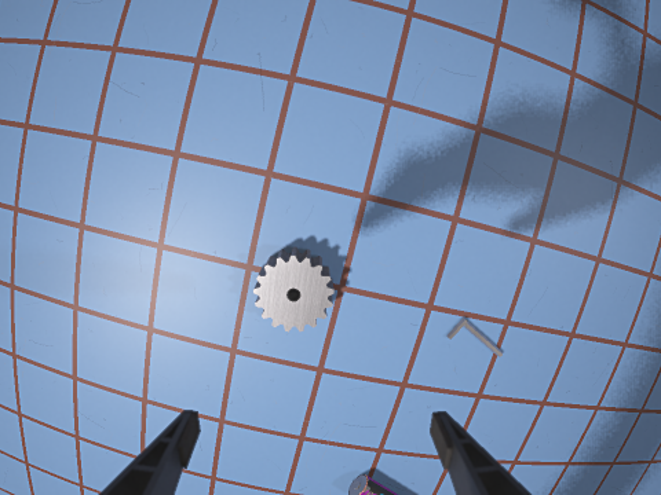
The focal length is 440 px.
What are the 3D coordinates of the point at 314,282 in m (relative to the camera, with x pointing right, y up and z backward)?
(-0.009, -0.020, -0.248)

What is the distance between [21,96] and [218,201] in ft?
0.54

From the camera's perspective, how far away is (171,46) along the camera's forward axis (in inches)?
9.38

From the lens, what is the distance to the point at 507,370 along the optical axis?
0.952 ft

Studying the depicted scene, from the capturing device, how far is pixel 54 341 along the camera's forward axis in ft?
0.91

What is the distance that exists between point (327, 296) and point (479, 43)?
18.2 centimetres

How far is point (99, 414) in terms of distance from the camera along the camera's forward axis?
0.29 metres

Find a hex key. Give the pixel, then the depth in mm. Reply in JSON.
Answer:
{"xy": [477, 334], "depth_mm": 279}

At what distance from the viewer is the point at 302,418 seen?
0.959 feet

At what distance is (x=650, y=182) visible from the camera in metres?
0.27

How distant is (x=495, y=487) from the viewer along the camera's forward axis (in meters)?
0.10

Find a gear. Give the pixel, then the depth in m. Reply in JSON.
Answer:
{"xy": [299, 278], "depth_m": 0.247}

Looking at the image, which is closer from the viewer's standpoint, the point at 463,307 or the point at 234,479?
the point at 463,307

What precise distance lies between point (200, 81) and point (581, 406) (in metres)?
0.37

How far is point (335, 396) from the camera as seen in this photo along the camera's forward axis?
28.9 cm

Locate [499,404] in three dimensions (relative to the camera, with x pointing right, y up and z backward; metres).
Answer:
(0.125, -0.117, -0.296)

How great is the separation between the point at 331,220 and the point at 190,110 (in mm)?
108

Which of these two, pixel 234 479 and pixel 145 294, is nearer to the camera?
pixel 145 294
